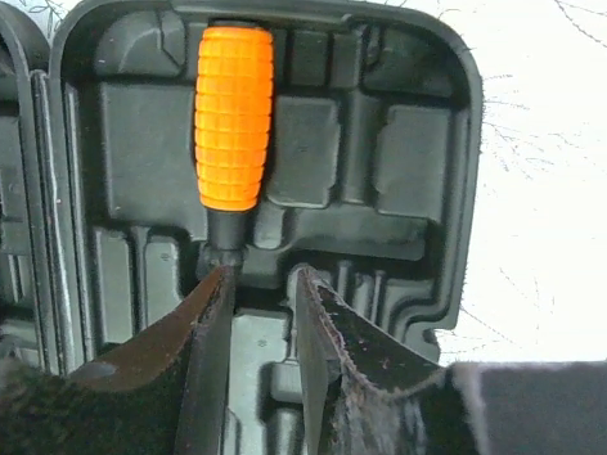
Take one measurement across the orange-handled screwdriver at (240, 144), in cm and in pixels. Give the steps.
Actual span ≈ 2.4 cm
Opposite edges: (196, 142), (266, 146)
Apparent span = √((266 - 196)² + (146 - 142)²) = 70 px
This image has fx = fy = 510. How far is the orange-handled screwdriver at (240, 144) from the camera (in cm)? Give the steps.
Depth = focal length × actual span / apparent span = 510 × 2.4 / 70 = 17.5 cm
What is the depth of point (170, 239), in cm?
19.1
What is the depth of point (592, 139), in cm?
18.3
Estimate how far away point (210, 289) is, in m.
0.119
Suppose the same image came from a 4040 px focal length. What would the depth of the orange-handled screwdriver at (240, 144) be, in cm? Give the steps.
Depth = focal length × actual span / apparent span = 4040 × 2.4 / 70 = 138.5 cm
